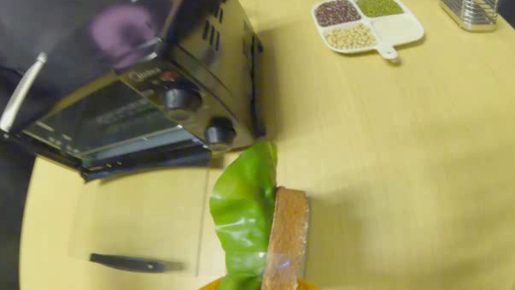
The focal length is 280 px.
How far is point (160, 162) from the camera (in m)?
0.37
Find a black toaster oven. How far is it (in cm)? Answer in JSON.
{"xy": [133, 100], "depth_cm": 25.5}
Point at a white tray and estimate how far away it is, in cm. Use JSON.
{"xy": [395, 29], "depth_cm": 34.1}
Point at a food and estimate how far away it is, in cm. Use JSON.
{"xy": [349, 38], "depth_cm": 36.0}
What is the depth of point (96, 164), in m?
0.42
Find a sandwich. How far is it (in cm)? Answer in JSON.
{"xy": [266, 256], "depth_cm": 11.6}
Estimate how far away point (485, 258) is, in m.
0.22
